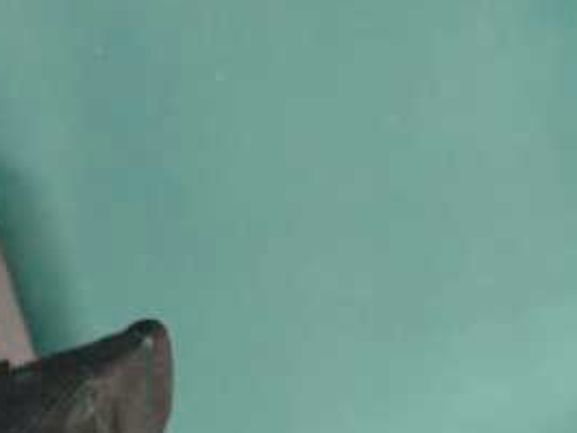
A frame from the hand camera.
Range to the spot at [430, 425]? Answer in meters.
0.448 meters
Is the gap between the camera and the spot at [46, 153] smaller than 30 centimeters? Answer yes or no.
no
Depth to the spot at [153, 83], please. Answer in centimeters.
39.9 centimeters
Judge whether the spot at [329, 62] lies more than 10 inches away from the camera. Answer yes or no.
yes
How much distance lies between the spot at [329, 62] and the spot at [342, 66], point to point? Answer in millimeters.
4 millimeters
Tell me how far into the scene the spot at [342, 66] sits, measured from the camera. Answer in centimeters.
40.2 centimeters
